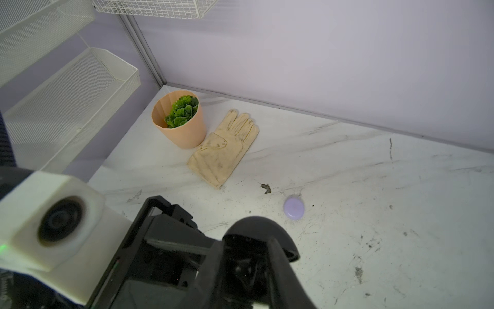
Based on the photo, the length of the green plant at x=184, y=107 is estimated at eleven centimetres.
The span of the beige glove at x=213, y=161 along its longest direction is twenty-three centimetres.
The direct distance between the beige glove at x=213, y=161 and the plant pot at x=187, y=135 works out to ten centimetres.
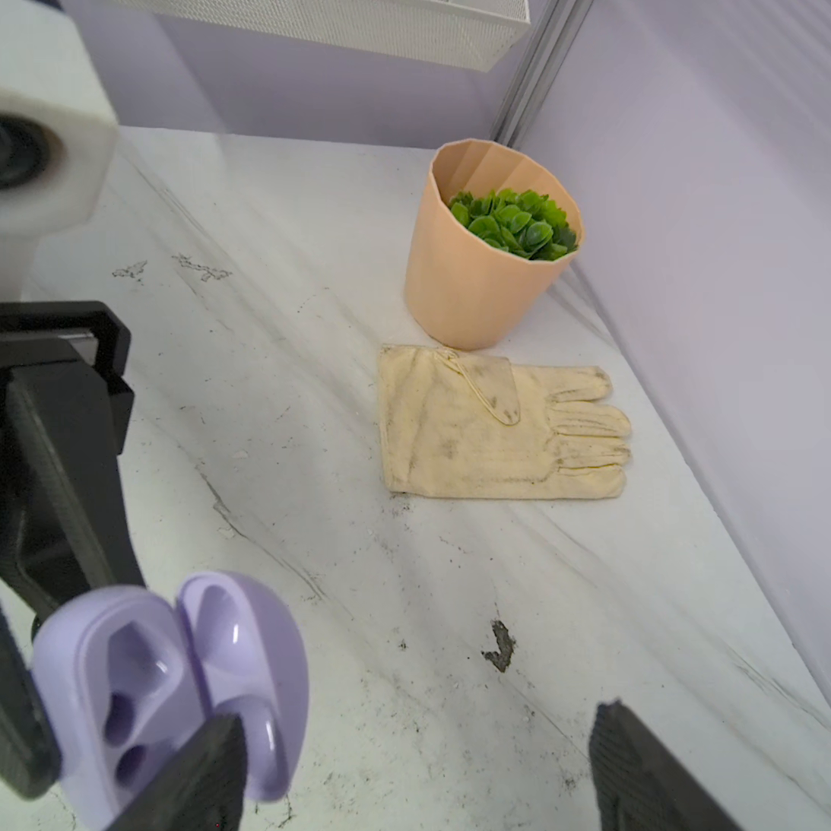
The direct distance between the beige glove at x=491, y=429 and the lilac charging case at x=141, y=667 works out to thirty-seven centimetres.
